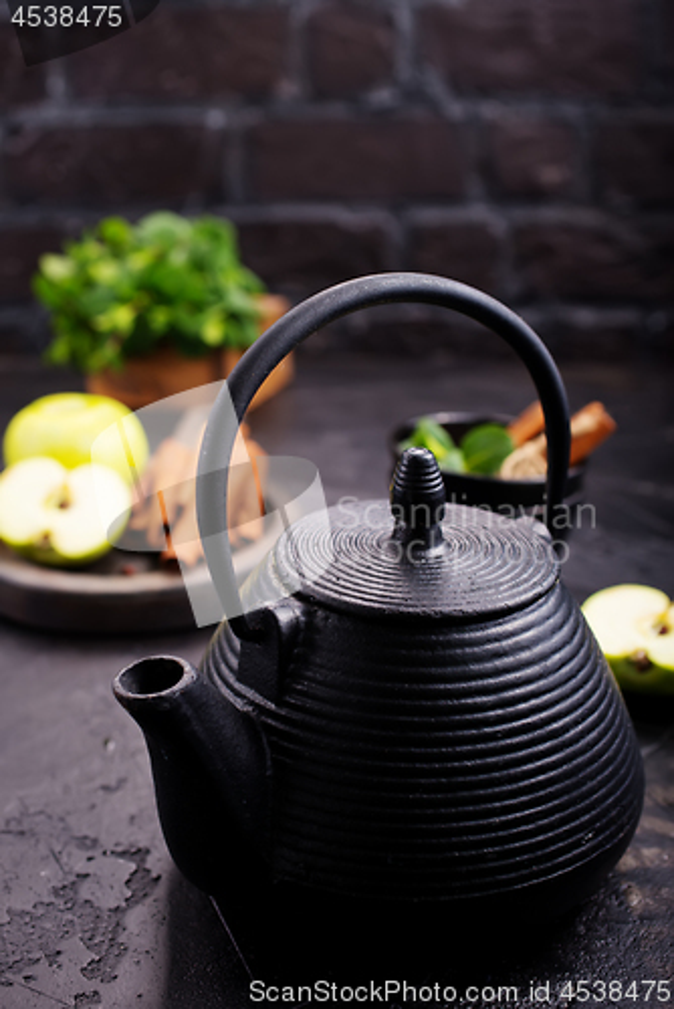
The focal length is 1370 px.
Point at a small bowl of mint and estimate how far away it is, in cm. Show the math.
Location: (481, 463)
Opposite edges: (400, 424), (572, 511)
Size in the image = √((572 − 400)² + (511 − 424)²) = 193 px
True size ≈ 9.7 cm
Distance from the camera = focal length × true size ÷ size in the image = 1370 × 9.7 ÷ 193 = 68.9 cm
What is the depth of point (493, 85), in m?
1.219
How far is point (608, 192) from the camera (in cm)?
123.9
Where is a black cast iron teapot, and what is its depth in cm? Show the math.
Location: (394, 693)
Opposite edges: (370, 281), (406, 917)
Size in the image = √((406 − 370)² + (917 − 281)²) = 637 px
True size ≈ 19.3 cm
Distance from the camera = focal length × true size ÷ size in the image = 1370 × 19.3 ÷ 637 = 41.5 cm
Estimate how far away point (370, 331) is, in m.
1.316
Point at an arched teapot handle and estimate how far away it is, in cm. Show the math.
Location: (311, 325)
Opposite edges: (202, 471), (521, 321)
Size in the image = √((521 − 202)² + (471 − 321)²) = 353 px
True size ≈ 10.7 cm
Distance from the camera = focal length × true size ÷ size in the image = 1370 × 10.7 ÷ 353 = 41.5 cm
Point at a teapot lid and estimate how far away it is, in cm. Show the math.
Location: (416, 553)
Opposite edges: (275, 549), (555, 557)
Size in the image = √((555 − 275)² + (557 − 549)²) = 280 px
True size ≈ 9.0 cm
Distance from the camera = focal length × true size ÷ size in the image = 1370 × 9.0 ÷ 280 = 44.0 cm
